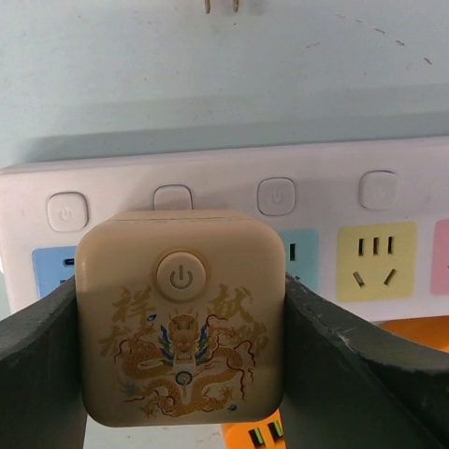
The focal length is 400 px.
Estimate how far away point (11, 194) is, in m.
0.154
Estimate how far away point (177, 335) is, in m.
0.105
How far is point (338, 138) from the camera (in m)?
0.183
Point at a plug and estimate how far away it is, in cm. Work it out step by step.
Location: (181, 318)
Edge pixels: (80, 320), (284, 314)
Size in pixels = √((284 − 80)² + (320 − 314)²) = 204 px
True size ≈ 5.4 cm
Depth = focal length × true size / size in pixels = 400 × 5.4 / 204 = 10.6 cm
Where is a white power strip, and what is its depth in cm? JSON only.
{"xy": [382, 187], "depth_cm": 15.9}
